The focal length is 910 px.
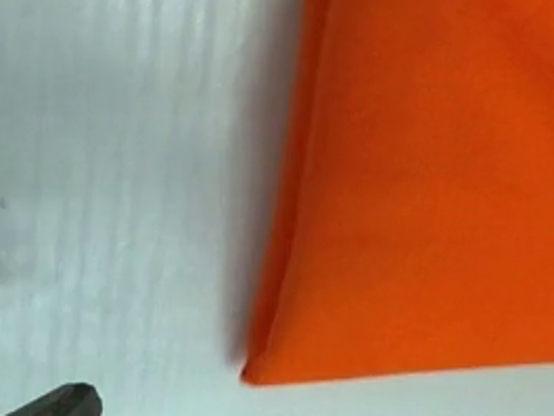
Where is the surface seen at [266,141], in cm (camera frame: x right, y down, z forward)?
(-0.2, -1.4, 19.4)

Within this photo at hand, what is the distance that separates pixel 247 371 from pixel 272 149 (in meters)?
0.052

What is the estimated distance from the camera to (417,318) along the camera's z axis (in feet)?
0.701

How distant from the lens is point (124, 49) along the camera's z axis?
0.176 m

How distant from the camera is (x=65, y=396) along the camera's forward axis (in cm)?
13.7

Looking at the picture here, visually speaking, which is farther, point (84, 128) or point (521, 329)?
point (521, 329)

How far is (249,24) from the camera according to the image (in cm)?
18.4

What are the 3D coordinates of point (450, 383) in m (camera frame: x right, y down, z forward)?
(0.047, 0.049, 0.241)

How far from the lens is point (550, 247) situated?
21.9 centimetres

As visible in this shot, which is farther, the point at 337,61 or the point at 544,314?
the point at 544,314

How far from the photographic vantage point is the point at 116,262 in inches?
7.40

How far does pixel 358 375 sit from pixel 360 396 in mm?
14

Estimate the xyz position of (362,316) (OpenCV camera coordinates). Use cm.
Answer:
(2.0, 2.6, 20.8)

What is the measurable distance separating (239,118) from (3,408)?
77mm

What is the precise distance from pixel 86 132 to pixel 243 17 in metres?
0.038

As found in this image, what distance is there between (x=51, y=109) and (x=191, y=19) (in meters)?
0.031

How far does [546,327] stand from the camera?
0.231m

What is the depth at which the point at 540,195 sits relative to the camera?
0.210 metres

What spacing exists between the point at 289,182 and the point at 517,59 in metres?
0.056

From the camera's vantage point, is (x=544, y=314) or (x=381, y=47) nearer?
(x=381, y=47)

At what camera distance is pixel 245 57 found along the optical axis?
0.186 metres
